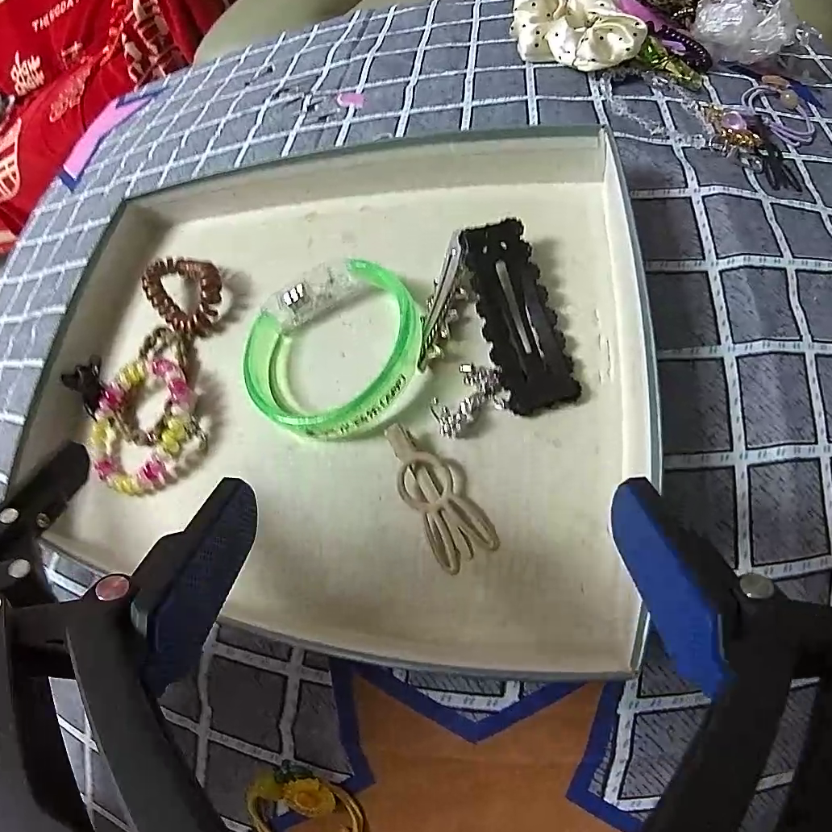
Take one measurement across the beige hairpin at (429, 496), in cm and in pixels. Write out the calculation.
Physical span ≈ 2.2 cm
Edges: (410, 507), (465, 478)
Span in pixels = √((465 − 410)² + (507 − 478)²) = 62 px
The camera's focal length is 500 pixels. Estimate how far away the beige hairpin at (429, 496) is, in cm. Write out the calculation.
Distance = focal length × physical span ÷ span in pixels = 500 × 2.2 ÷ 62 = 17.7 cm
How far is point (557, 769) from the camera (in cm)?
11.7
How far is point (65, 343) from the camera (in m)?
0.226
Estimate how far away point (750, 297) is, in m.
0.176
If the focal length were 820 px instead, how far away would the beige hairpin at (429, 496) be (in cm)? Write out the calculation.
Distance = focal length × physical span ÷ span in pixels = 820 × 2.2 ÷ 62 = 29.1 cm
